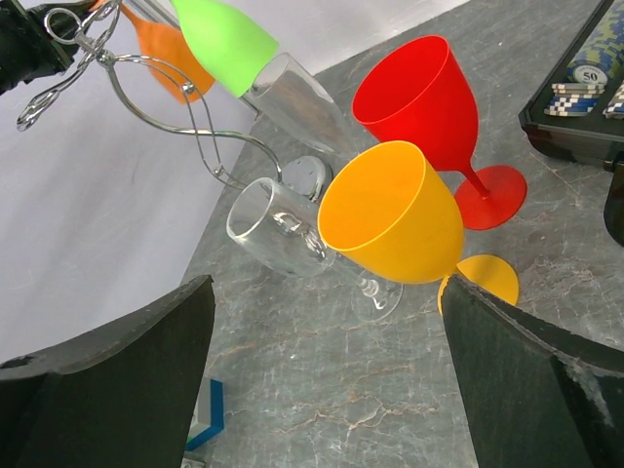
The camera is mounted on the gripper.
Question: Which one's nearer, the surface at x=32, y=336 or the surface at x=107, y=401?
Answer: the surface at x=107, y=401

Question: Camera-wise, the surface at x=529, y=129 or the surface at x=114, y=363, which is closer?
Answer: the surface at x=114, y=363

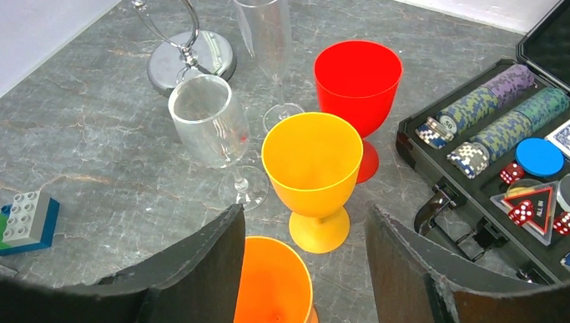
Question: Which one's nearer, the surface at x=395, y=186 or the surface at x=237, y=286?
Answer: the surface at x=237, y=286

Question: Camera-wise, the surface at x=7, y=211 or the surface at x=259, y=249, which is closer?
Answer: the surface at x=259, y=249

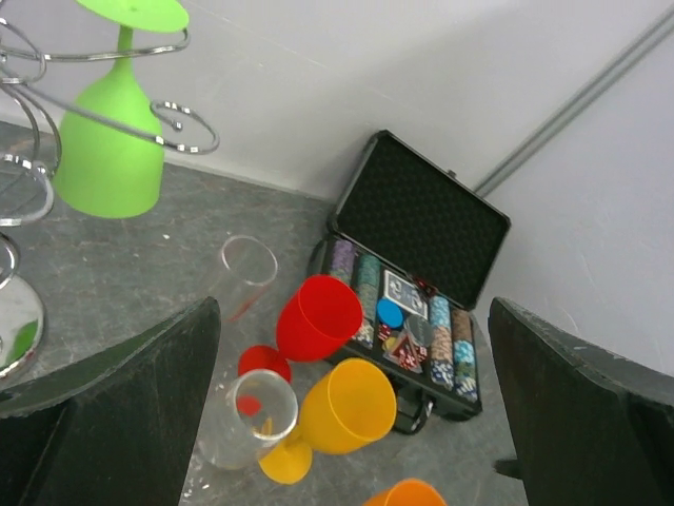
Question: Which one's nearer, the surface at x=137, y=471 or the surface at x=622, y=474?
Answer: the surface at x=622, y=474

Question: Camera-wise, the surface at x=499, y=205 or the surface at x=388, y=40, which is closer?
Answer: the surface at x=388, y=40

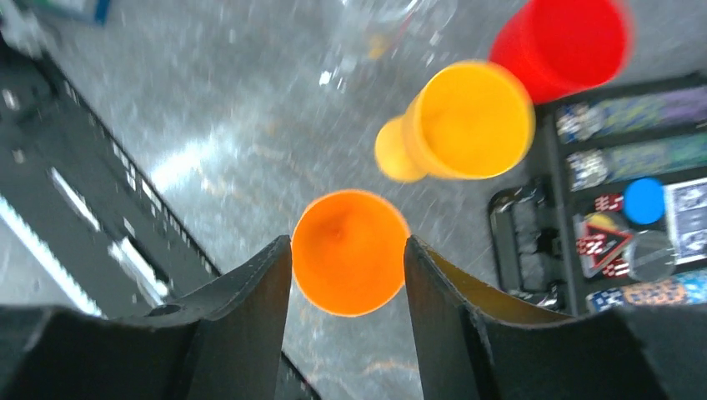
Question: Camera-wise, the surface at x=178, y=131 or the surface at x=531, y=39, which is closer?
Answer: the surface at x=531, y=39

